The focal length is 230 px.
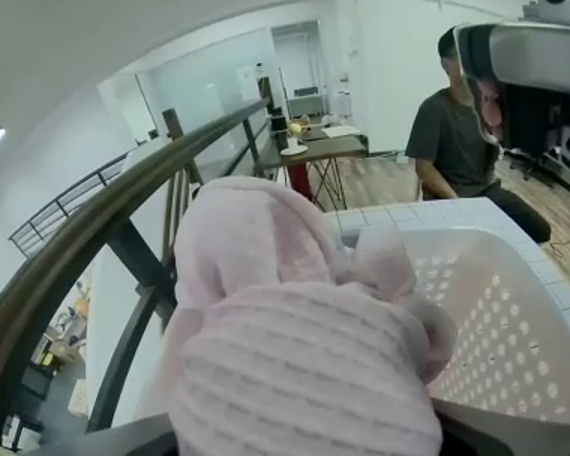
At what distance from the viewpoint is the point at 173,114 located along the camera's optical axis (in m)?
3.06

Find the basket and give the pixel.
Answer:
[531, 335]

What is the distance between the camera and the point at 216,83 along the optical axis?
426.7cm

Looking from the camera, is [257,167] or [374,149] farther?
[374,149]

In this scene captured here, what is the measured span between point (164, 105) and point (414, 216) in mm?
5365

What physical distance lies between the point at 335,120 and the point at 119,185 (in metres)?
4.26

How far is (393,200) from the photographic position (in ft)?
8.01

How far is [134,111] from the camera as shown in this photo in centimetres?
414.7

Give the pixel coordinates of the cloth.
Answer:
[306, 408]

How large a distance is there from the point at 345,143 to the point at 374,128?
7.513ft

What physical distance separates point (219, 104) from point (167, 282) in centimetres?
489.8

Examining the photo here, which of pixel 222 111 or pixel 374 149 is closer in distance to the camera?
pixel 374 149

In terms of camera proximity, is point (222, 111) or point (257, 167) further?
point (222, 111)

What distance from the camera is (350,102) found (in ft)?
12.38

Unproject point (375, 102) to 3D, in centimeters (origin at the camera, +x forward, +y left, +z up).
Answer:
(294.5, -119.1, 179.1)

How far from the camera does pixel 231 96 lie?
4.43 metres

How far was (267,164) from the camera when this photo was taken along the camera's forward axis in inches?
50.86

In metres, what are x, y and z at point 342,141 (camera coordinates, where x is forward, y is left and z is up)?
(1.336, -0.331, 0.524)

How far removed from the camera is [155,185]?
543mm
